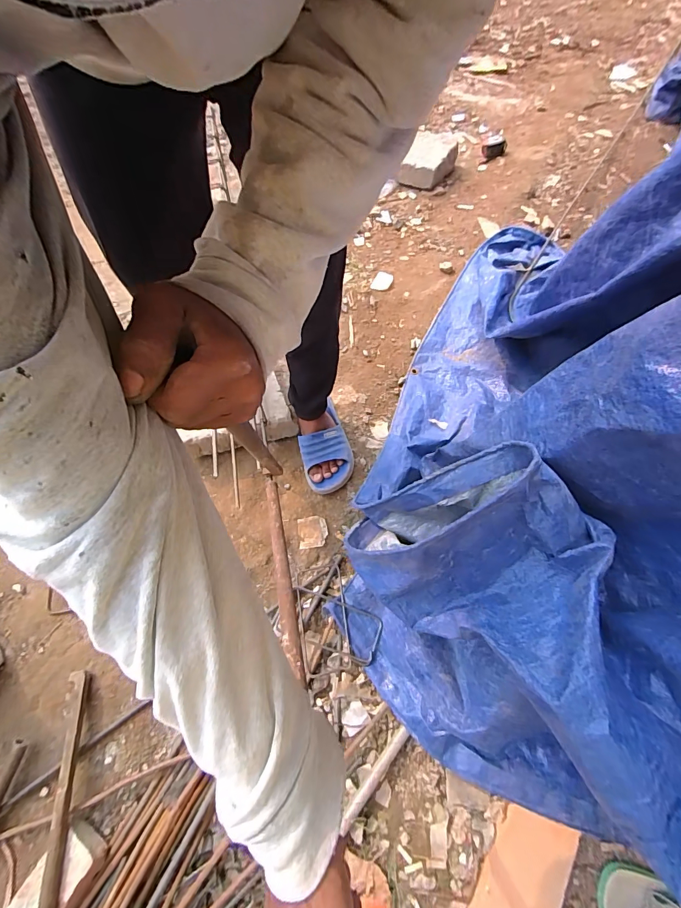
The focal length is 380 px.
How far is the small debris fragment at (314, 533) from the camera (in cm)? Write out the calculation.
Opposite edges: (312, 516), (312, 549)
True span ~ 7.3 cm
Span in pixels = 549 - 516 = 33 px
Distance = focal length * true span / span in pixels = 380 * 7.3 / 33 = 84.1 cm
